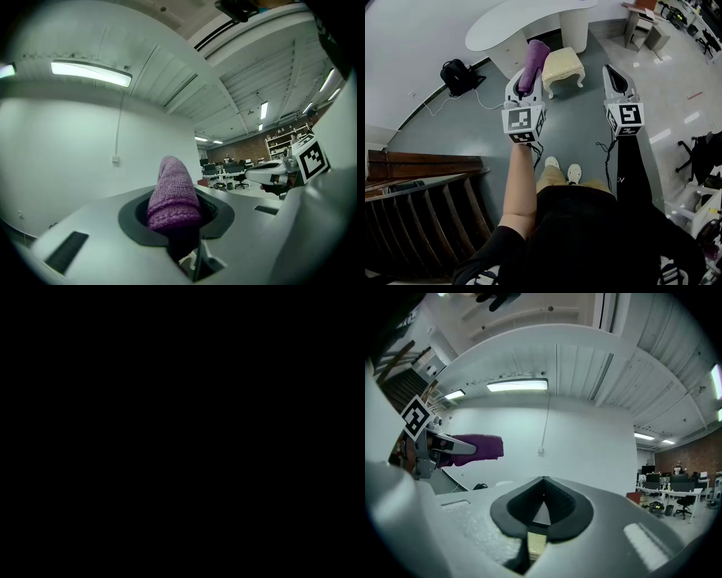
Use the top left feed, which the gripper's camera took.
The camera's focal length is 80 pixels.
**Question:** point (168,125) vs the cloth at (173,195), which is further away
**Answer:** Point (168,125)

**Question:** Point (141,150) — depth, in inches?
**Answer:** About 50.3 in

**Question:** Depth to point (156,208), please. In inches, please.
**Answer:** About 2.2 in

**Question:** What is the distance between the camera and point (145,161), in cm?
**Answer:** About 126.9 cm

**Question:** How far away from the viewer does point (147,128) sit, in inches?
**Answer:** About 57.0 in

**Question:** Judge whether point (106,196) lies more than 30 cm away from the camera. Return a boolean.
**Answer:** True

